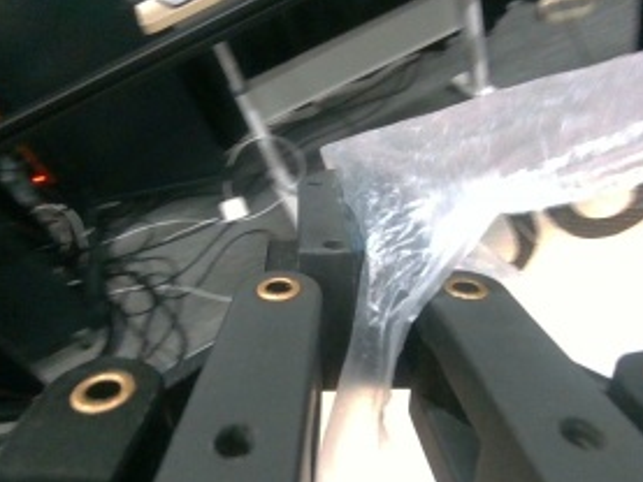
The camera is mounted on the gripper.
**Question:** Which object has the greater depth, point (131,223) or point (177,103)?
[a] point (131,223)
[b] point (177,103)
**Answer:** [a] point (131,223)

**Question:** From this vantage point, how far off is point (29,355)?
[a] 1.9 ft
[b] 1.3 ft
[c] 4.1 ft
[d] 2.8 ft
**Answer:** [c] 4.1 ft

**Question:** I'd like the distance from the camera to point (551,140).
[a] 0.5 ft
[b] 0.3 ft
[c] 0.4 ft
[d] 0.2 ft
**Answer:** [c] 0.4 ft

